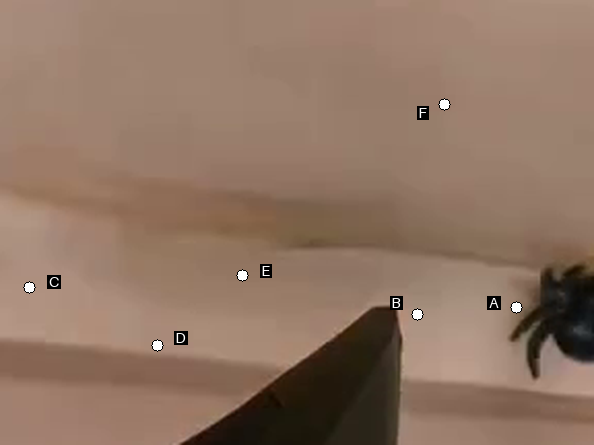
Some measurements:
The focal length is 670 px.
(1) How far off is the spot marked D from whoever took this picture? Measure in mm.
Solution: 131
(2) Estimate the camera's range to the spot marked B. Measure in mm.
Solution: 116
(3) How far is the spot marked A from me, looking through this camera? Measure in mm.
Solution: 111
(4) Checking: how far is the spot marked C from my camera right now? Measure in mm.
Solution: 123
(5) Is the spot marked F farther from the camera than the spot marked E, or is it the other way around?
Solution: spot marked E
